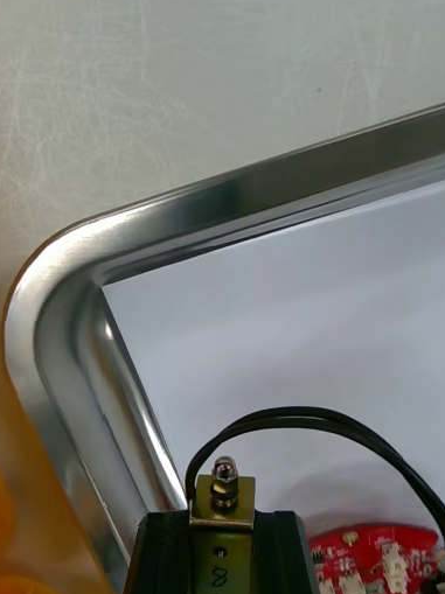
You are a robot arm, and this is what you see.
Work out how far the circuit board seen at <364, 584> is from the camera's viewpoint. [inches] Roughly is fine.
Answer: 7 in
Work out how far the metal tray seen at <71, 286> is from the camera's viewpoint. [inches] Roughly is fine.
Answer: 5 in
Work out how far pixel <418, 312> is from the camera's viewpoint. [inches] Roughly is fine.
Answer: 6 in
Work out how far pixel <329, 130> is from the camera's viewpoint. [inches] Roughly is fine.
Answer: 6 in
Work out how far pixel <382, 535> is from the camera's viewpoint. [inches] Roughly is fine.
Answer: 6 in
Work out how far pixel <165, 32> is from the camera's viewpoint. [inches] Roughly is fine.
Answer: 5 in
